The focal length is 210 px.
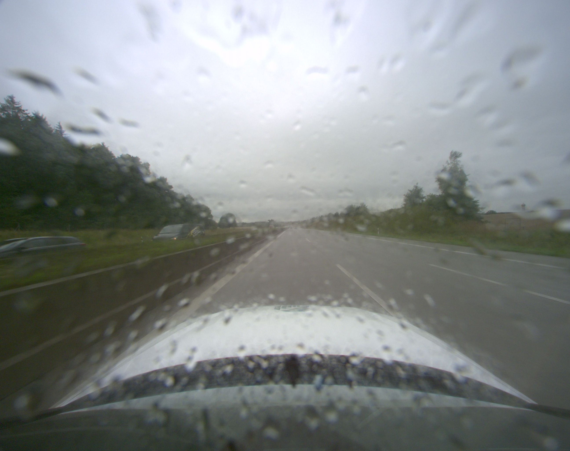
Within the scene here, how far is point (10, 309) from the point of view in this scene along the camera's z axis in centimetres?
211

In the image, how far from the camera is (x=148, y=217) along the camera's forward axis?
54.1 meters

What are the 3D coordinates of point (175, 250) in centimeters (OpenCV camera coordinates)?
(-297, 66, 557)

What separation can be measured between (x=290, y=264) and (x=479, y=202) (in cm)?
4132

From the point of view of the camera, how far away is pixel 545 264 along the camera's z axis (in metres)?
7.78

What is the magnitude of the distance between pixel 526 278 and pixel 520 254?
648 centimetres

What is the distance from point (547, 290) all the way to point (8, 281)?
30.4ft

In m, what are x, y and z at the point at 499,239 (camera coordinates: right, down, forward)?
(16.09, 1.15, 16.33)

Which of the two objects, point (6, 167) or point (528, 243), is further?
point (6, 167)

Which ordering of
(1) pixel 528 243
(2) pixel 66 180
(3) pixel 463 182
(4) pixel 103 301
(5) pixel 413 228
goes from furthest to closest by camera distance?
(2) pixel 66 180 > (3) pixel 463 182 > (5) pixel 413 228 > (1) pixel 528 243 > (4) pixel 103 301

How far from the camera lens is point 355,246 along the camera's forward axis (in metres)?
15.5

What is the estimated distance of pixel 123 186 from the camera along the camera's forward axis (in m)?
56.6

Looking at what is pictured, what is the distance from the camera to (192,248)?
6518mm

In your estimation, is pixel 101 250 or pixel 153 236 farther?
pixel 153 236

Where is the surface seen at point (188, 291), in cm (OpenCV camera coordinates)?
(-243, 161, 516)

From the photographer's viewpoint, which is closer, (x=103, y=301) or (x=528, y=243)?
(x=103, y=301)

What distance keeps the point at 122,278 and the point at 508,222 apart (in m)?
29.1

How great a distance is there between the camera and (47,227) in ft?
109

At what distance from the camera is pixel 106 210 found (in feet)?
150

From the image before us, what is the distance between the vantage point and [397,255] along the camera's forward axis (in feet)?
34.2

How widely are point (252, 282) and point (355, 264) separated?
14.1ft

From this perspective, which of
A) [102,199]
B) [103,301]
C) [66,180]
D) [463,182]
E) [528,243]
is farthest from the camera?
[102,199]

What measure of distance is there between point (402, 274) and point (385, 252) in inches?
223
